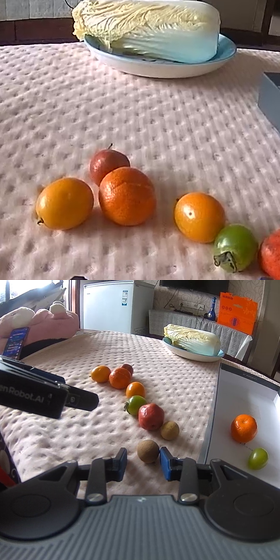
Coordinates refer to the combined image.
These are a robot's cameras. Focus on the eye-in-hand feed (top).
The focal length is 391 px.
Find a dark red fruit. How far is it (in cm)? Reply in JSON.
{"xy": [109, 164], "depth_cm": 27.3}
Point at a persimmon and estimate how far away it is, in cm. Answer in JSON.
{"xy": [200, 217], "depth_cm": 24.2}
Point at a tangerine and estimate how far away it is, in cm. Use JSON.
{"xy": [127, 196], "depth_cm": 24.5}
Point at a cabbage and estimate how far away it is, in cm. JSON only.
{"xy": [148, 28], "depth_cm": 45.5}
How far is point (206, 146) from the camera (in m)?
0.349
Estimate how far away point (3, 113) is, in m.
0.366
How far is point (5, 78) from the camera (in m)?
0.431
